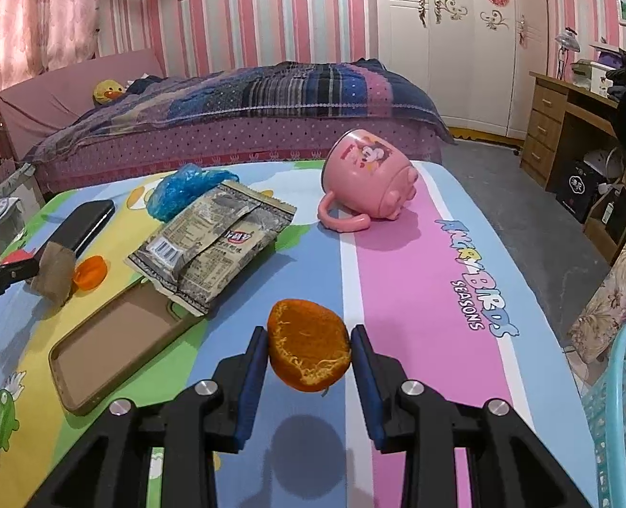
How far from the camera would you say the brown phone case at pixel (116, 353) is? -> 16.8 centimetres
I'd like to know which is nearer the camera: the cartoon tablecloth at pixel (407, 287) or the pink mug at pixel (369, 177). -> The cartoon tablecloth
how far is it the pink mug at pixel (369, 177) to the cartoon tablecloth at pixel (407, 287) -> 9.9 centimetres
